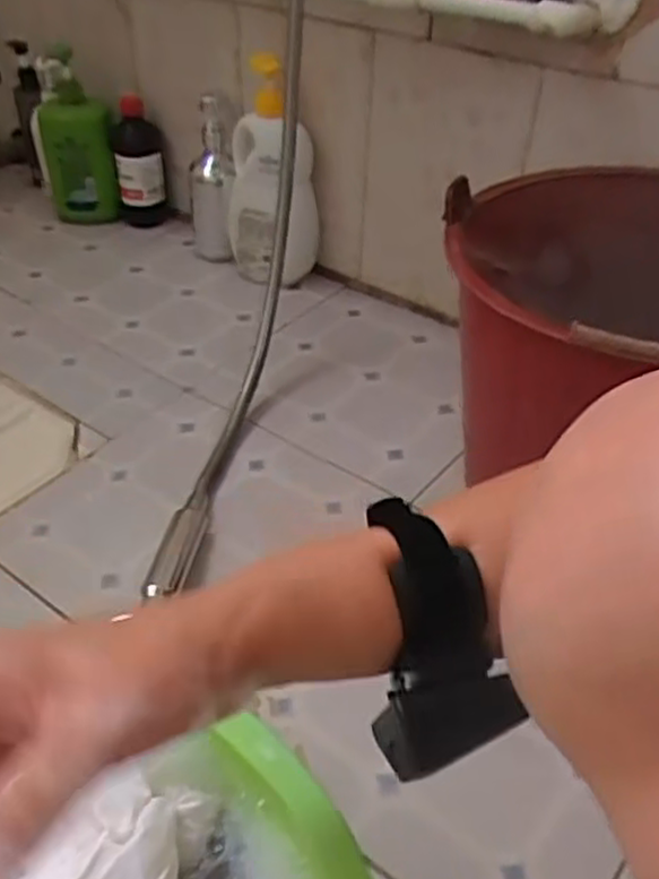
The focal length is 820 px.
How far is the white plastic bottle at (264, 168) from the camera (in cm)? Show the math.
Endpoints: (265, 50), (265, 281)
Physical size ≈ 29.0 cm
Apparent size = 281 − 50 = 231 px
Depth = focal length × physical size ÷ apparent size = 820 × 29.0 ÷ 231 = 102.9 cm
